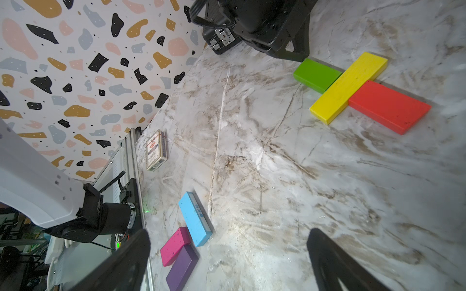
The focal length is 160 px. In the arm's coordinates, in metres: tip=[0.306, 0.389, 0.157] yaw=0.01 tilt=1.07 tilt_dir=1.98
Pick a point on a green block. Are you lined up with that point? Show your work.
Green block: at (318, 76)
Going straight down, the gripper lands at: (296, 236)
Error right in the picture ≈ 0.068 m
Error up in the picture ≈ 0.184 m
Picture right, in the arm's axes = (cos(yaw), sin(yaw)) = (cos(0.01), sin(0.01)) = (1.000, 0.010)
Picture up, in the arm's axes = (-sin(yaw), cos(yaw)) = (-0.010, 1.000)
Move = error right × picture right + error up × picture up = 0.068 × (1.000, 0.010) + 0.184 × (-0.010, 1.000) = (0.066, 0.185) m
New position = tip + move = (0.306, 0.389) + (0.066, 0.185) = (0.372, 0.574) m
Length of the move = √(0.066² + 0.185²) = 0.196 m
Lined up (within 0.02 m)? 0.196 ≥ 0.02, so no
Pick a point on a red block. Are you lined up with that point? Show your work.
Red block: at (392, 108)
Going straight down, the gripper lands at: (296, 236)
Error right in the picture ≈ 0.121 m
Error up in the picture ≈ 0.110 m
Picture right, in the arm's axes = (cos(yaw), sin(yaw)) = (cos(0.01), sin(0.01)) = (1.000, 0.010)
Picture up, in the arm's axes = (-sin(yaw), cos(yaw)) = (-0.010, 1.000)
Move = error right × picture right + error up × picture up = 0.121 × (1.000, 0.010) + 0.110 × (-0.010, 1.000) = (0.120, 0.111) m
New position = tip + move = (0.306, 0.389) + (0.120, 0.111) = (0.426, 0.500) m
Length of the move = √(0.120² + 0.111²) = 0.163 m
Lined up (within 0.02 m)? 0.163 ≥ 0.02, so no
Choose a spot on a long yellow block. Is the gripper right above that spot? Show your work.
Long yellow block: at (368, 67)
Going straight down, the gripper lands at: (296, 236)
Error right in the picture ≈ 0.119 m
Error up in the picture ≈ 0.167 m
Picture right, in the arm's axes = (cos(yaw), sin(yaw)) = (cos(0.01), sin(0.01)) = (1.000, 0.010)
Picture up, in the arm's axes = (-sin(yaw), cos(yaw)) = (-0.010, 1.000)
Move = error right × picture right + error up × picture up = 0.119 × (1.000, 0.010) + 0.167 × (-0.010, 1.000) = (0.117, 0.168) m
New position = tip + move = (0.306, 0.389) + (0.117, 0.168) = (0.423, 0.557) m
Length of the move = √(0.117² + 0.168²) = 0.205 m
Lined up (within 0.02 m)? 0.205 ≥ 0.02, so no
